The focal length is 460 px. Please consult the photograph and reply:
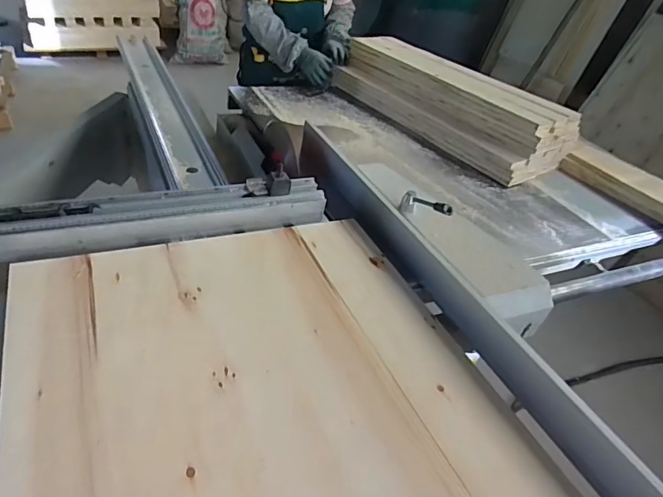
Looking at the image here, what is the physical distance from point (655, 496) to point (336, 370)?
40.5cm

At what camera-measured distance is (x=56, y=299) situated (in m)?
0.680

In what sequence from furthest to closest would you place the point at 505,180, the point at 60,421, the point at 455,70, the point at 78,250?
1. the point at 455,70
2. the point at 505,180
3. the point at 78,250
4. the point at 60,421

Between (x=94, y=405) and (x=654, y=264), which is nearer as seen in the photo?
(x=94, y=405)

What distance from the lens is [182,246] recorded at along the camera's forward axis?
82.7cm

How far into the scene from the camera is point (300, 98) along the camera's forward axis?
4.904 ft

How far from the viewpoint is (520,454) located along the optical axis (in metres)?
0.631

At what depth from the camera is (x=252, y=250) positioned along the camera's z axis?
0.829 metres

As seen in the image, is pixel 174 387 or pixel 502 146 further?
pixel 502 146

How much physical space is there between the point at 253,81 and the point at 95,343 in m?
1.418

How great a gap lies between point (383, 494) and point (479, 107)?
1.060m

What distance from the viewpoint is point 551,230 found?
108.9 cm

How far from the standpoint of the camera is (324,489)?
543 millimetres

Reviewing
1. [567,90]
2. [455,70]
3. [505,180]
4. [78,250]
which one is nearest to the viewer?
[78,250]

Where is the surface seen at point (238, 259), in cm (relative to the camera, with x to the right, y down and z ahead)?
(-16.5, 1.9, 81.3)

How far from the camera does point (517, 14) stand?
2455 mm

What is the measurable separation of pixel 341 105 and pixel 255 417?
113.7 centimetres

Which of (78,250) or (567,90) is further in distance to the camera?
(567,90)

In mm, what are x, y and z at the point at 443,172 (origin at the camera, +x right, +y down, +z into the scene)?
(294, -200, 1250)

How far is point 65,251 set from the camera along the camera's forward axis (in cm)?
76.8

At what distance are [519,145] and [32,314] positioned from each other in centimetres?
114.4

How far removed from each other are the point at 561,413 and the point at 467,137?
85.2 centimetres

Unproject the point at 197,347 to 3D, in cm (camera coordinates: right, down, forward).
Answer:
(-19.5, 14.5, 66.2)
